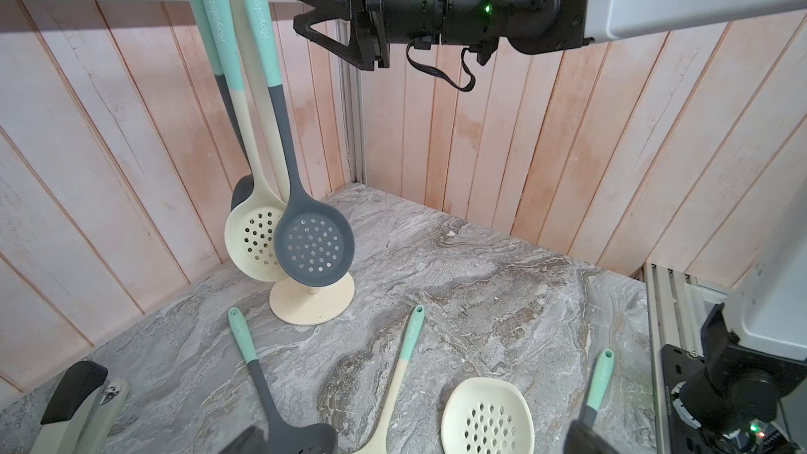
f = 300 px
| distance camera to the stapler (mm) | 327 |
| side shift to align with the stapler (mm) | left 360 |
